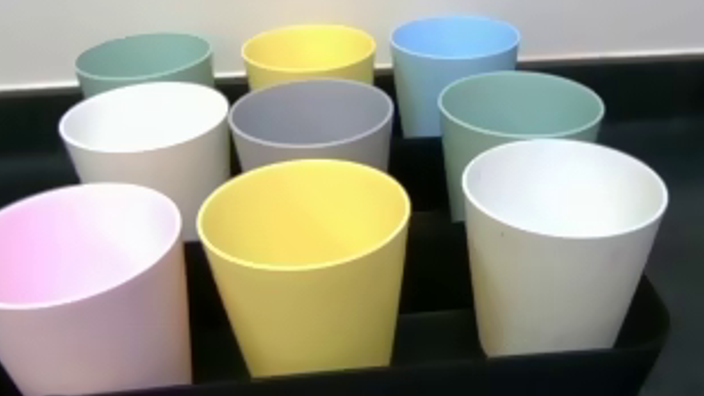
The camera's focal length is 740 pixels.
Checking: how far is pixel (516, 87) from my camera right now? Report lengths in millimetres. A rough figure will do. 364
Figure out whether pixel (486, 19) or pixel (682, 358) is nearer the camera. pixel (682, 358)
depth check: pixel (44, 358) vs pixel (263, 210), which is farther pixel (263, 210)
What's the range from the camera to pixel (85, 215)? Report lengths in millimetres. A rough figure will do. 282
